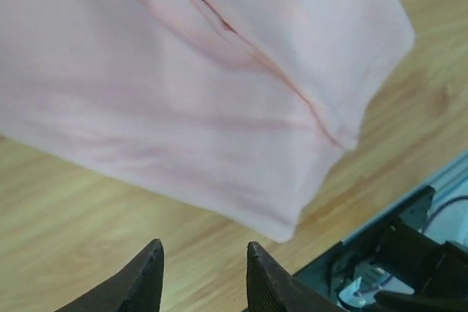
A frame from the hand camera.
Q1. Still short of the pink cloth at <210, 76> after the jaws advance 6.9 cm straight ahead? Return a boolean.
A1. true

